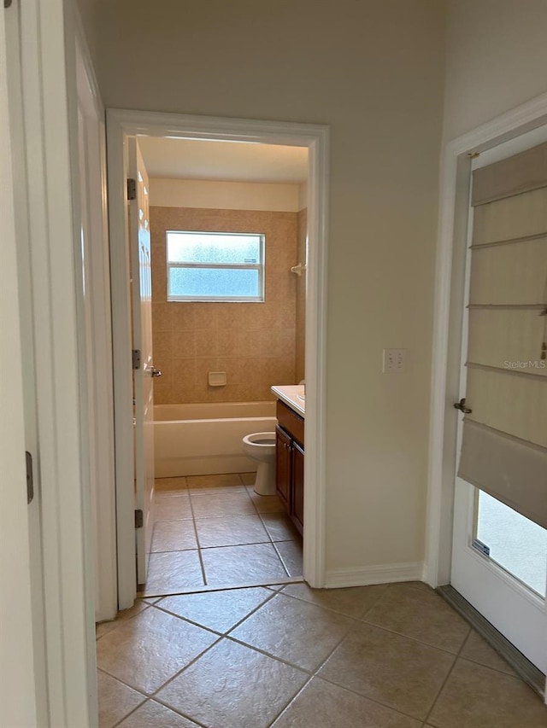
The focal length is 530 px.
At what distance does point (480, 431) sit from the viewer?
7.52ft

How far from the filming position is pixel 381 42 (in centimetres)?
235

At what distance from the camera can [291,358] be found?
16.8ft

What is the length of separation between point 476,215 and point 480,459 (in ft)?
3.49

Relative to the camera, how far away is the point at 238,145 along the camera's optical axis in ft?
12.1

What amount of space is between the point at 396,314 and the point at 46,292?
1.79 meters

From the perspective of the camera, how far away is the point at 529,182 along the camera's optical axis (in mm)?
1949

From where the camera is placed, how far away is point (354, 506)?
8.45ft

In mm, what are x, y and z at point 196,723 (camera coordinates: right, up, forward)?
(-252, -1174, 1726)

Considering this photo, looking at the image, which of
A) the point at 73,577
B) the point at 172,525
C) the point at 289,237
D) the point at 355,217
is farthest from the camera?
the point at 289,237

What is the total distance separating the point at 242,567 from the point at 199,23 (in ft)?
8.35

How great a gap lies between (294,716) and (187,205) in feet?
13.4

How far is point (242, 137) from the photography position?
90.1 inches

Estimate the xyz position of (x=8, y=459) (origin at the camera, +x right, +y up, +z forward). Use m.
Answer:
(-0.49, -0.18, 0.97)

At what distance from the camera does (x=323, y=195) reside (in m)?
2.36

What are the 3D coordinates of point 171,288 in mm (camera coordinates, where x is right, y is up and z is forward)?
(-935, 689, 4844)

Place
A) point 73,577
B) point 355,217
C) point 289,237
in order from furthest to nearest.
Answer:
point 289,237 > point 355,217 > point 73,577

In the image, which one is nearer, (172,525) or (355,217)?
(355,217)

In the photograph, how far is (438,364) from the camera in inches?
98.5

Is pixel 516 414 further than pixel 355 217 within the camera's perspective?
No

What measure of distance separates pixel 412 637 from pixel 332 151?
6.95 ft

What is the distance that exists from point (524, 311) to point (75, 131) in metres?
1.65
